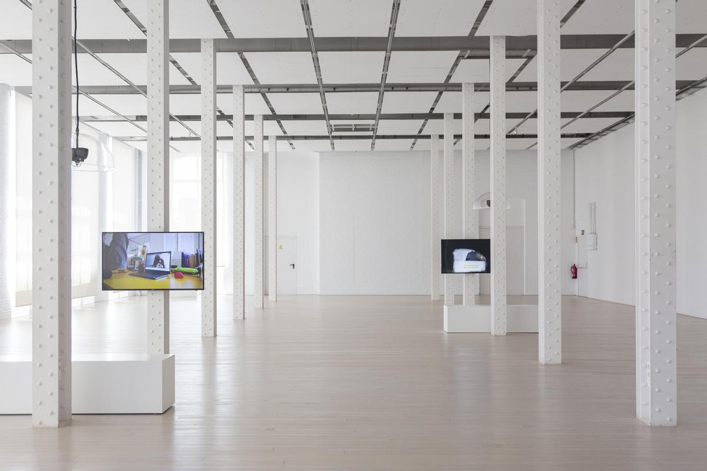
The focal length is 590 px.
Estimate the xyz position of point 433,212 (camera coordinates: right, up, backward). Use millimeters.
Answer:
(2749, 795, -20188)

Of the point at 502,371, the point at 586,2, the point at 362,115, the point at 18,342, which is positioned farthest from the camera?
the point at 362,115

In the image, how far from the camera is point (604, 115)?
56.9 feet

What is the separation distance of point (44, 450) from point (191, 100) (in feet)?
40.0

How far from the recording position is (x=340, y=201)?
78.9ft

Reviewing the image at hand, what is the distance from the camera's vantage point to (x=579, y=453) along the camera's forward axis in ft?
15.1

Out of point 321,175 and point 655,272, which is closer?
point 655,272

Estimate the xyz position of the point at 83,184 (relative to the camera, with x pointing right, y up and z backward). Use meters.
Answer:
(-8.93, 1.69, -19.56)

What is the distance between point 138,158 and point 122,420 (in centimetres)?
2006

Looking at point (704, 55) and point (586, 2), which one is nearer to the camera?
point (586, 2)

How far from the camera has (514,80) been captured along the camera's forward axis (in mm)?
13805

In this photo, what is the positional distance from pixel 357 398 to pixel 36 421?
10.2 ft

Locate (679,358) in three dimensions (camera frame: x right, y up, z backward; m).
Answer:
(4.87, -1.84, -8.83)

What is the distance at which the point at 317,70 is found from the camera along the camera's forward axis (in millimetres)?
13023

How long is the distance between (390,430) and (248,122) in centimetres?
1629

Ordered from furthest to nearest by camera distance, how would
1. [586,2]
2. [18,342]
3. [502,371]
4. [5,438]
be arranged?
[18,342]
[586,2]
[502,371]
[5,438]

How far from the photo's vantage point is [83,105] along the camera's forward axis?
52.5ft

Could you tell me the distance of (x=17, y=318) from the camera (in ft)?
50.1

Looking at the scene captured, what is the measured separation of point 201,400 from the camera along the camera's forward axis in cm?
640

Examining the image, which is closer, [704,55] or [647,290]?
[647,290]

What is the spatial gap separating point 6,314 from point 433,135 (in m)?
14.0

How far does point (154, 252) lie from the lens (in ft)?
21.7

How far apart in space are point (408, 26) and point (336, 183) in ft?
45.2
